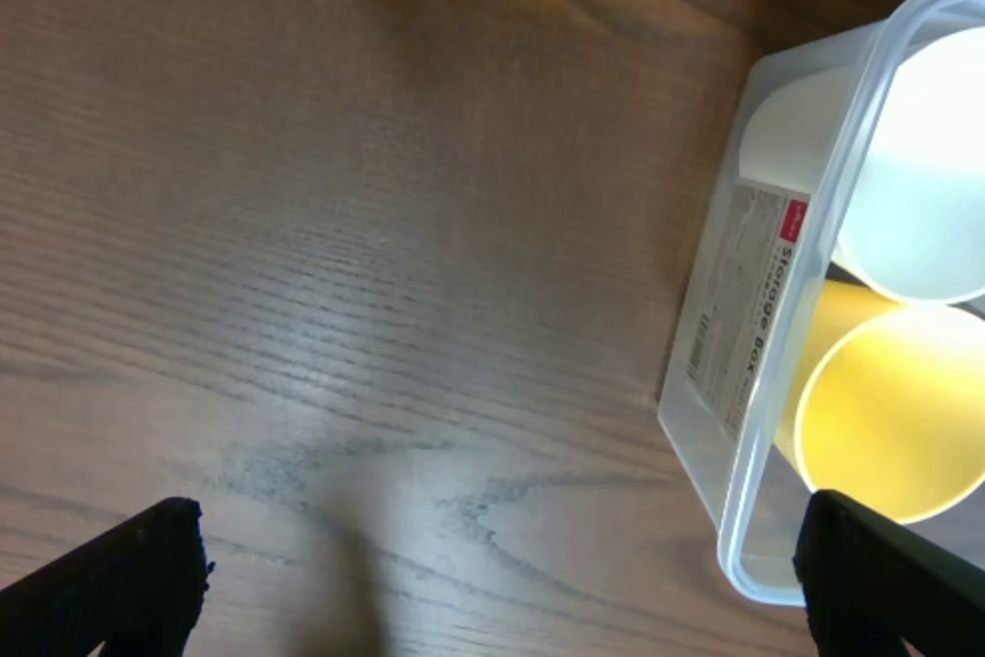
Gripper needs to face the white cup @ x=974, y=170. What's the shift across and up/down?
Depth aside, aligning with the white cup @ x=974, y=170 needs a move of 14.4 cm to the right and 2.3 cm up.
Checking: how far is the yellow cup @ x=904, y=408 from my camera right now?
The yellow cup @ x=904, y=408 is at a depth of 23.3 cm.
Looking at the image, is the yellow cup @ x=904, y=408 situated on the gripper's left or right?
Relative to the end effector, the yellow cup @ x=904, y=408 falls on the right.
What advance is still needed to bring the fingertips level with the white cup @ x=974, y=170?
For the fingertips to be even with the white cup @ x=974, y=170, the arm must advance 11.7 cm.
